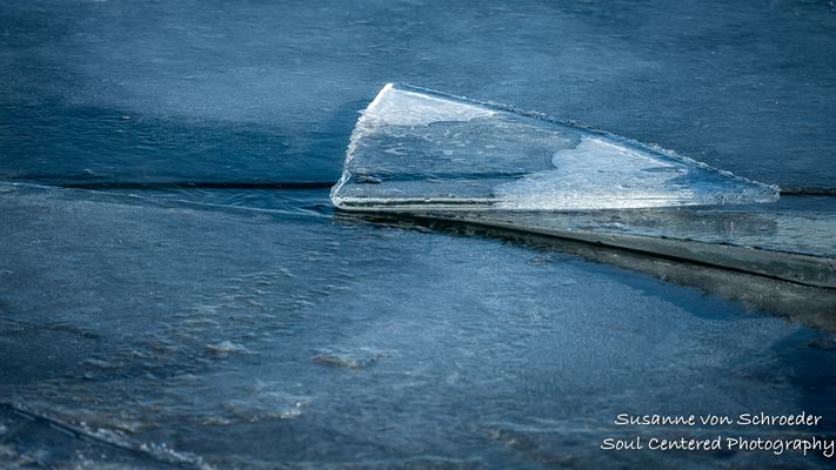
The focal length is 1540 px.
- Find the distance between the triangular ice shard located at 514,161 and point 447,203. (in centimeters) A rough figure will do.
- 17 cm or so.
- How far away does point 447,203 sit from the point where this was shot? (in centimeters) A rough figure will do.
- 210 cm or so.
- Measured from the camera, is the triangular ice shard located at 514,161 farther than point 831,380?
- yes
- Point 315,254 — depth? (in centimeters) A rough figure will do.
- That's 198 cm.
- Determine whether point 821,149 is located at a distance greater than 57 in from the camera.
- yes
